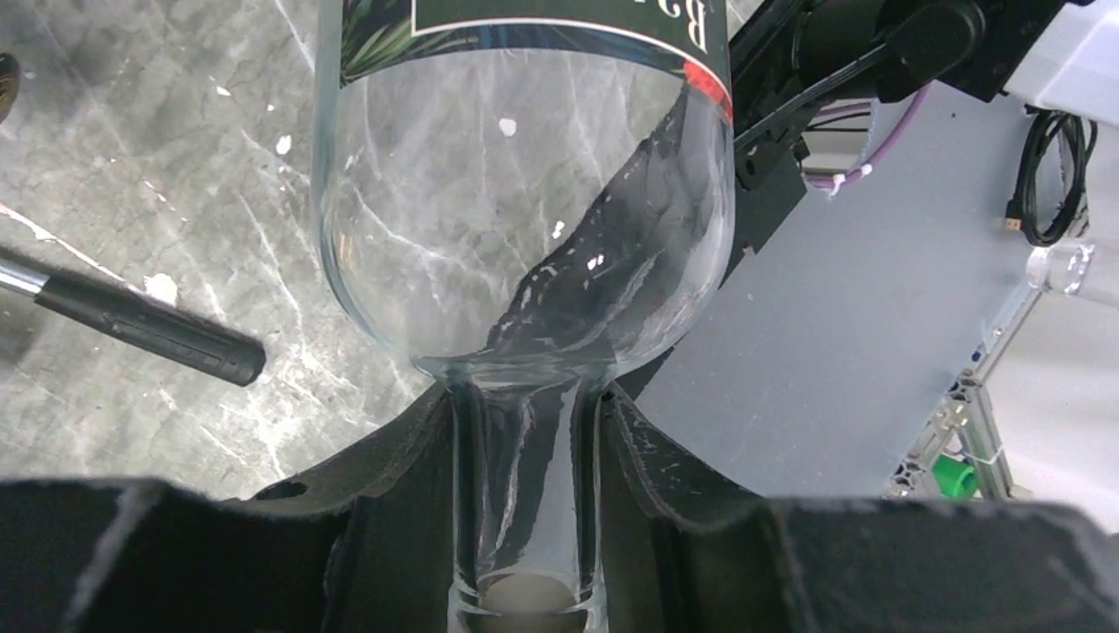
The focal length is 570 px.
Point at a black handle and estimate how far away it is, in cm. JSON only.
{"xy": [191, 342], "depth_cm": 23.5}
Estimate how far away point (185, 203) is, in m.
0.23
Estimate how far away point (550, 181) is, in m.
0.09
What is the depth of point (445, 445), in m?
0.10
